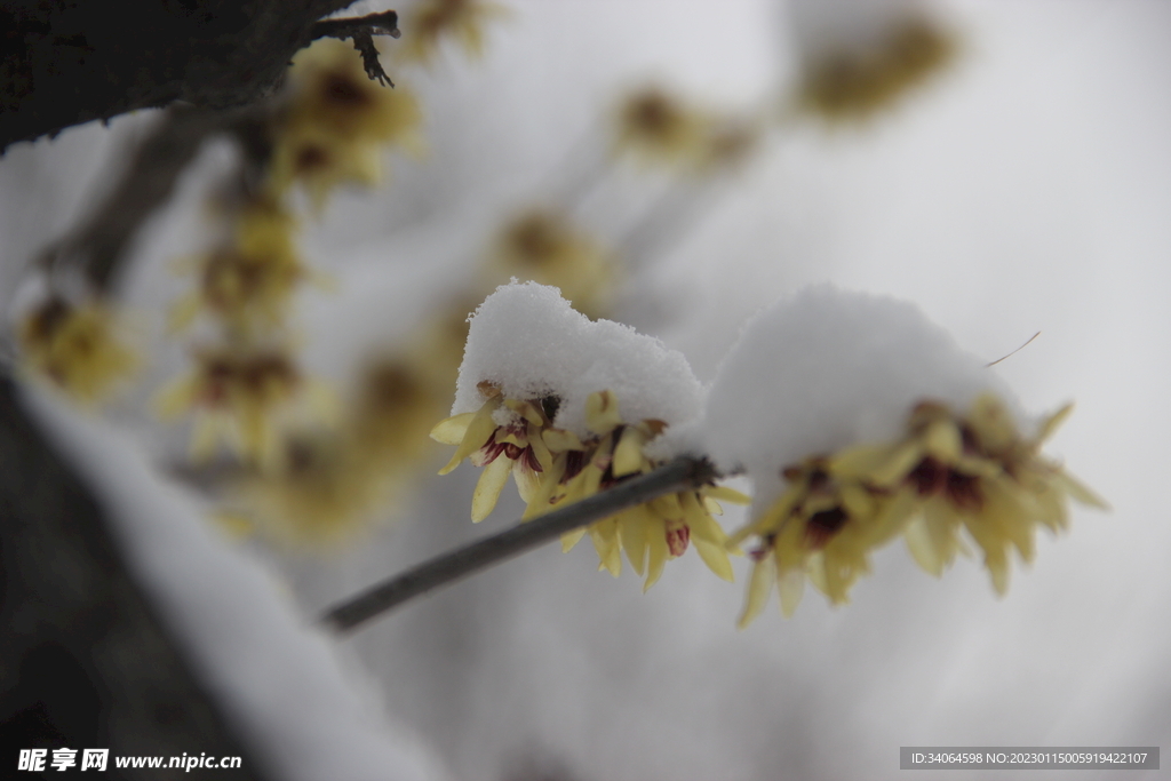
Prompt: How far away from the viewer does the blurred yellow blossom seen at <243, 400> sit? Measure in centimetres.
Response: Somewhere near 12.1 cm.

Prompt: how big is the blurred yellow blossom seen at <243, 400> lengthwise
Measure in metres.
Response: around 0.025 m

